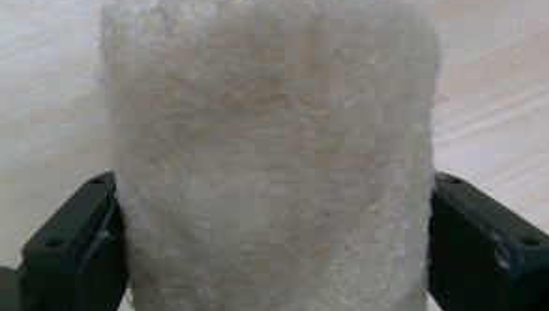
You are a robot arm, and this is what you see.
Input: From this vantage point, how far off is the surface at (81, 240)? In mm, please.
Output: 66mm.
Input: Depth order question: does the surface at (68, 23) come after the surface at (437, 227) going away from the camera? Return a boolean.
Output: True
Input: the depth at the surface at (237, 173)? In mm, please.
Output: 64mm.
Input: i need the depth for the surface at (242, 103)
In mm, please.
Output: 63mm.
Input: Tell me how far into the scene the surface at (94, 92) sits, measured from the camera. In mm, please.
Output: 122mm.
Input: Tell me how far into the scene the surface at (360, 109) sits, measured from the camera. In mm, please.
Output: 66mm.
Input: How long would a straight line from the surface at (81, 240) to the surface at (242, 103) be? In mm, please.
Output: 36mm.
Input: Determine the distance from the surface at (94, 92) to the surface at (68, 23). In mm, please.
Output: 21mm.
